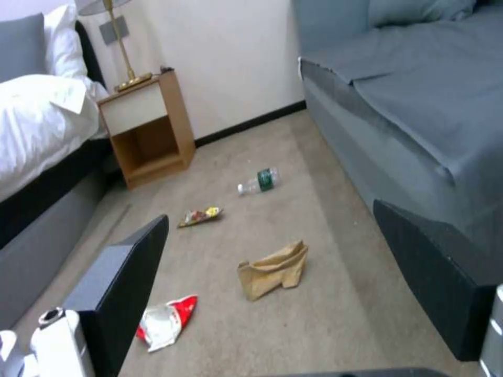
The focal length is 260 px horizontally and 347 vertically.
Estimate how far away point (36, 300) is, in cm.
96.9
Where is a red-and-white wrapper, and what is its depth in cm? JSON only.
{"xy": [165, 322], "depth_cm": 65.7}
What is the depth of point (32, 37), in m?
1.393
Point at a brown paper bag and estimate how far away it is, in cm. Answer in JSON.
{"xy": [273, 270], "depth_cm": 66.2}
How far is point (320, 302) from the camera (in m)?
0.591
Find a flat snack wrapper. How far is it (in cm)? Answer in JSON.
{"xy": [199, 216], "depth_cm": 105.8}
